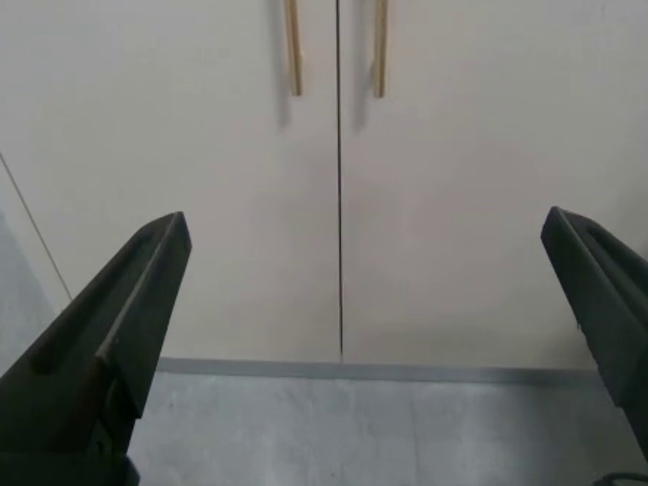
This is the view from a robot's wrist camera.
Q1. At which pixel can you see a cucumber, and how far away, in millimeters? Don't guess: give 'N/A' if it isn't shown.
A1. N/A

